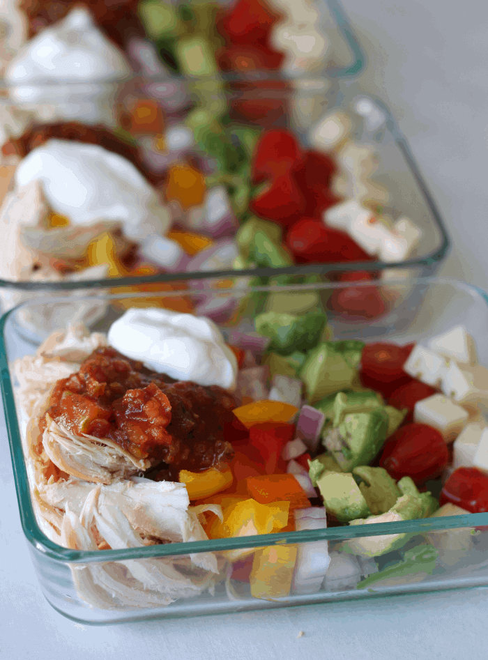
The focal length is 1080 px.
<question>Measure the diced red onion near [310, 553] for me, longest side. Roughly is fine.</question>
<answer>2 cm</answer>
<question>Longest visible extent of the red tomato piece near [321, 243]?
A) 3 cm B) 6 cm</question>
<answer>A) 3 cm</answer>
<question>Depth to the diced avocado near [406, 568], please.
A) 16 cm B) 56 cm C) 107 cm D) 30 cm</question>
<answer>D) 30 cm</answer>
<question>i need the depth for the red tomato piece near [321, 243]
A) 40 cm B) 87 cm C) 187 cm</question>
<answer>A) 40 cm</answer>
